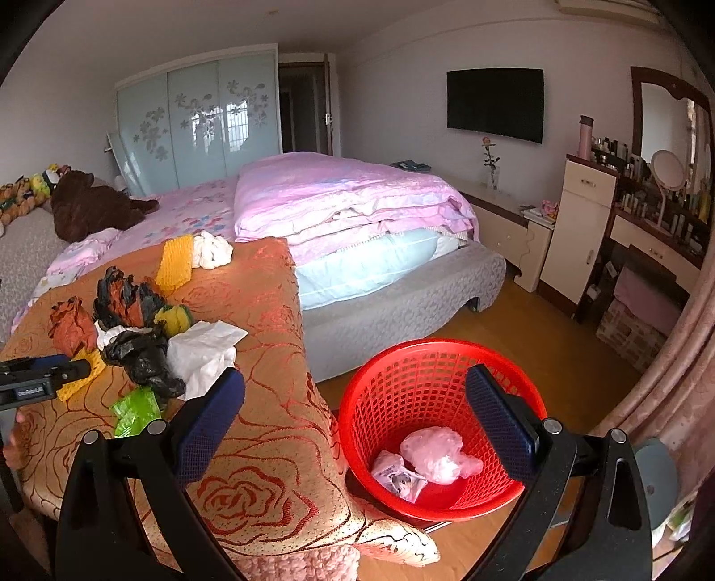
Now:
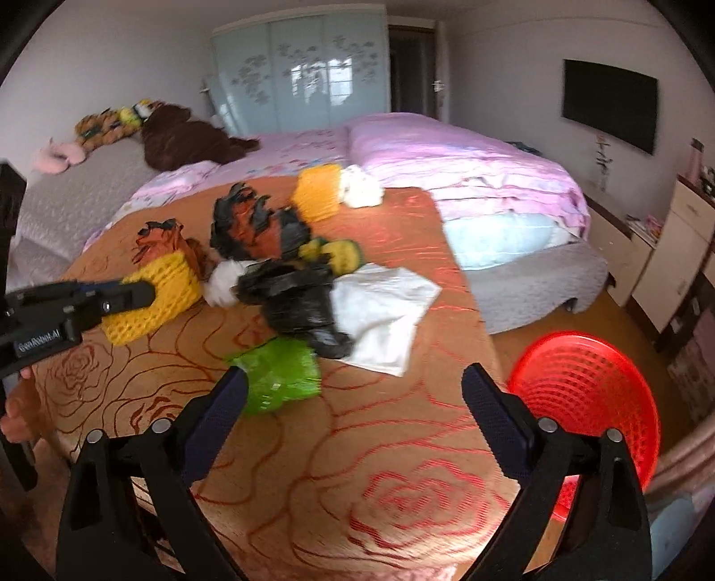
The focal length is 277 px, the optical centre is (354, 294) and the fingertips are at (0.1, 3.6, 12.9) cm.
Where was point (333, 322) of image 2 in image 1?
[167, 371]
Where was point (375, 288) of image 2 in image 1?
[193, 341]
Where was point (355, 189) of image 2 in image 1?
[207, 253]
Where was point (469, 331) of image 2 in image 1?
[279, 363]
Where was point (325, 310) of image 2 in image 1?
[157, 363]
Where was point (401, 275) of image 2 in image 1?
[215, 328]
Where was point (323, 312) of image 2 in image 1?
[154, 365]
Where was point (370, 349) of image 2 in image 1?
[194, 387]
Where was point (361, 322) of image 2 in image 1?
[187, 369]
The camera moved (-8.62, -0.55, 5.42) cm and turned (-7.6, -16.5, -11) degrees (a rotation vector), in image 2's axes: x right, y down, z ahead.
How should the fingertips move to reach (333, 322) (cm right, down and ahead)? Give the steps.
Same point in image 1: (167, 371)
Lens distortion: too large to triangulate
Depth ≈ 15.3 cm
Right of the camera = (x − centre x) × depth / focal length = (333 − 354) × 15.3 / 277 = -1.2 cm
Down from the camera = (y − centre y) × depth / focal length = (322 − 294) × 15.3 / 277 = 1.5 cm
Offset = (right, down, depth) − fingertips = (-1.2, 1.5, 15.3) − (0.1, 3.6, 12.9) = (-1.3, -2.1, 2.4) cm
Would the fingertips close on that exact spot? no
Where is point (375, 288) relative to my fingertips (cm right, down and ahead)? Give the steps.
Same point in image 1: (193, 341)
Lens distortion: too large to triangulate
Depth ≈ 17.4 cm
Right of the camera = (x − centre x) × depth / focal length = (375 − 354) × 17.4 / 277 = 1.3 cm
Down from the camera = (y − centre y) × depth / focal length = (288 − 294) × 17.4 / 277 = -0.4 cm
Offset = (right, down, depth) − fingertips = (1.3, -0.4, 17.4) − (0.1, 3.6, 12.9) = (1.2, -4.0, 4.5) cm
Would the fingertips close on that exact spot? no
